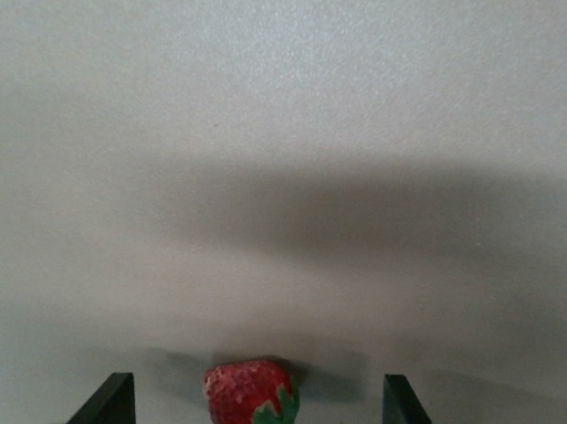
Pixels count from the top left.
the strawberry distance from fingertips (centimetres) ... 2.2
